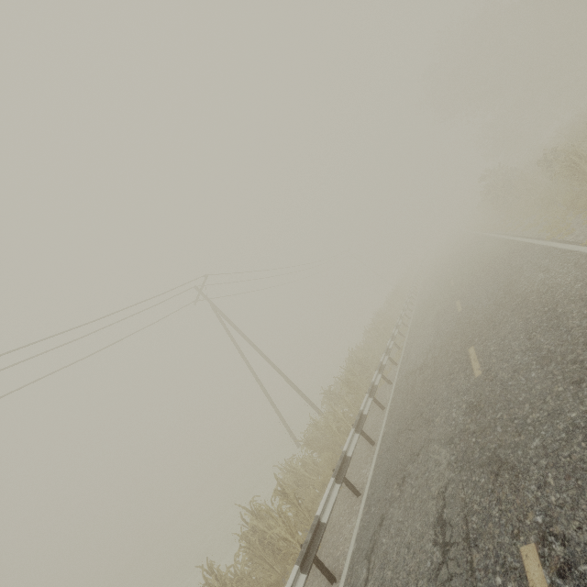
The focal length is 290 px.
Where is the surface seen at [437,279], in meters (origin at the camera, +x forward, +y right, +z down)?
(24.36, 11.91, -1.18)

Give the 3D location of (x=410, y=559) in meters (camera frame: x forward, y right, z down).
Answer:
(4.33, 1.73, 3.93)

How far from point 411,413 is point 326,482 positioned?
11.7 feet

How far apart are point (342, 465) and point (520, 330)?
5480 mm

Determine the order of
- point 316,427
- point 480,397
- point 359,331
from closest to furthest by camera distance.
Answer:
point 480,397 → point 316,427 → point 359,331

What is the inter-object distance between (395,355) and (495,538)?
12.9 m

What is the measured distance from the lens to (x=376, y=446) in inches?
345

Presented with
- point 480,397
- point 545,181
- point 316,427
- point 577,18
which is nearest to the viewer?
point 480,397

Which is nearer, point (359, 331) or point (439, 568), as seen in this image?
point (439, 568)

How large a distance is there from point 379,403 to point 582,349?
7.22m

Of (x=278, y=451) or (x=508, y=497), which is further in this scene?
(x=278, y=451)

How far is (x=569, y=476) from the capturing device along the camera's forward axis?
3.38 metres

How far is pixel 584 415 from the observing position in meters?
3.83

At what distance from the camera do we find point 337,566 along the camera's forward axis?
6.06 m

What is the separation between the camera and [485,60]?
32188 millimetres

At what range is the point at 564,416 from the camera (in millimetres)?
4055

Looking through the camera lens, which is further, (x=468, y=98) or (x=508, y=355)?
(x=468, y=98)

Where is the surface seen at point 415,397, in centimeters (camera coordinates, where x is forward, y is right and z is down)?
(894, 370, 317)

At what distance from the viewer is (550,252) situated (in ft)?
30.5
